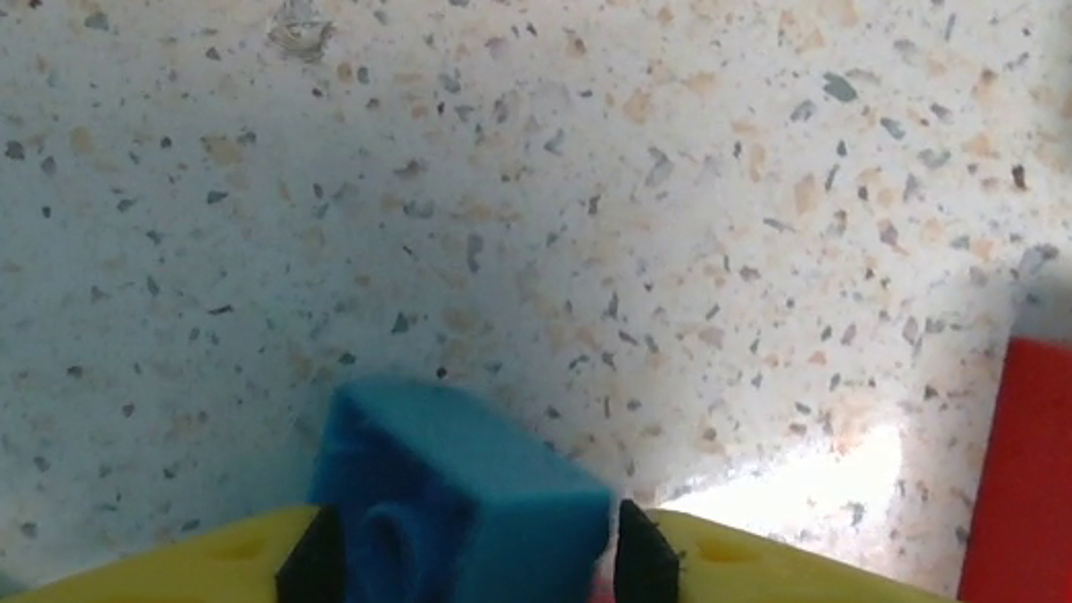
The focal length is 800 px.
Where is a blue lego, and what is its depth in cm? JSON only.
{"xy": [476, 531], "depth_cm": 8.0}
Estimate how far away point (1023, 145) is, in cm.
11.1
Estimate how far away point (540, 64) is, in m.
0.106
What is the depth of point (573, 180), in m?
0.108
